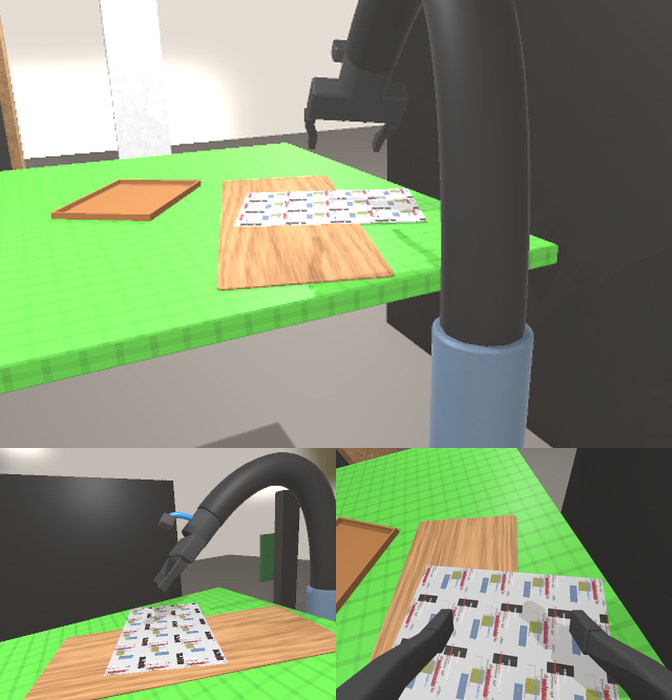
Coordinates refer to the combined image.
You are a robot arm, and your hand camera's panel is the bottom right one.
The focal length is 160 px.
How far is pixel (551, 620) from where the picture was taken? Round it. I'd say 9in.
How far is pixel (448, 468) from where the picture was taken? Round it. I'd say 18in.
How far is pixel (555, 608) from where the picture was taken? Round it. I'd say 9in.
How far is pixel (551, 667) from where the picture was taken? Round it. I'd say 8in.
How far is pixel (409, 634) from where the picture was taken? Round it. I'd say 9in.
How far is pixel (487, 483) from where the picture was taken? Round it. I'd say 16in.
